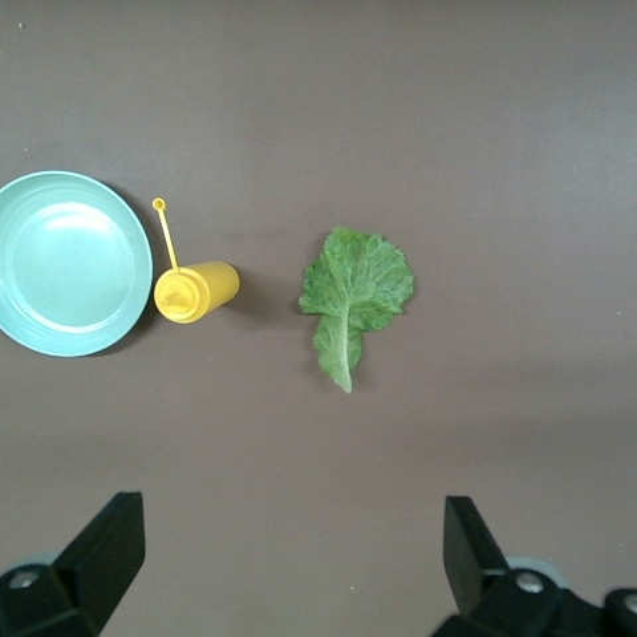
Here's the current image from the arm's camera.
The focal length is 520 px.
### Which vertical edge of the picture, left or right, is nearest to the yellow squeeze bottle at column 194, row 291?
Left.

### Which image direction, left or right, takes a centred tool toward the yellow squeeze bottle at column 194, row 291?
Left.

